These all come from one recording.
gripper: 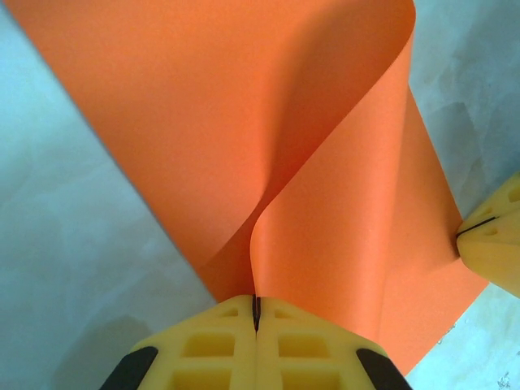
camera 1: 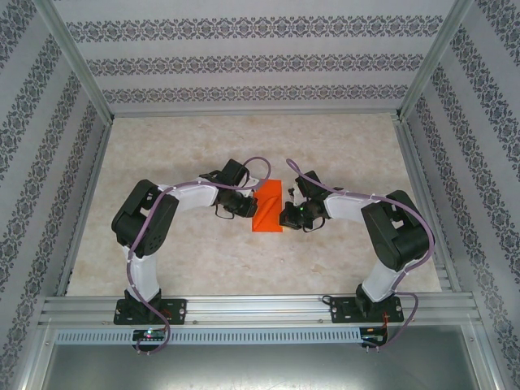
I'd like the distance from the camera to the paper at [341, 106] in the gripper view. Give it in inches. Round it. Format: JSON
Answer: {"result_in": 4}
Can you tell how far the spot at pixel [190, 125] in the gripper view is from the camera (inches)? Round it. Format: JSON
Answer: {"result_in": 3}
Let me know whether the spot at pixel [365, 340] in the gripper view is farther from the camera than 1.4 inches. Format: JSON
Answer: {"result": true}
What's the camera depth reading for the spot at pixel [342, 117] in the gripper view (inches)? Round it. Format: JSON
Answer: {"result_in": 4}
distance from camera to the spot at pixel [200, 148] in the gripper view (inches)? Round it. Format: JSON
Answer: {"result_in": 3}
